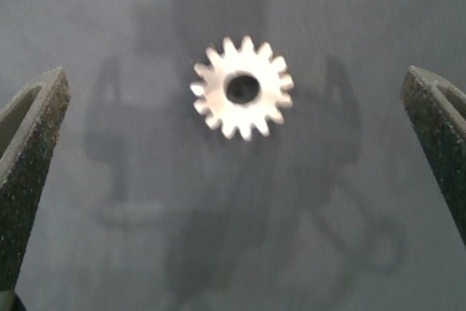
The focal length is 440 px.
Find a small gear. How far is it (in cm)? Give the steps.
Position in the image: (240, 93)
Edge pixels: (207, 57), (279, 123)
Span in pixels = √((279 - 207)² + (123 - 57)²) = 98 px
Physical span ≈ 4.3 cm
Depth = focal length · physical span / span in pixels = 440 · 4.3 / 98 = 19.3 cm
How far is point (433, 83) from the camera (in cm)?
11.2
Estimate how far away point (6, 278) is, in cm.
8.5
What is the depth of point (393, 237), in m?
0.215
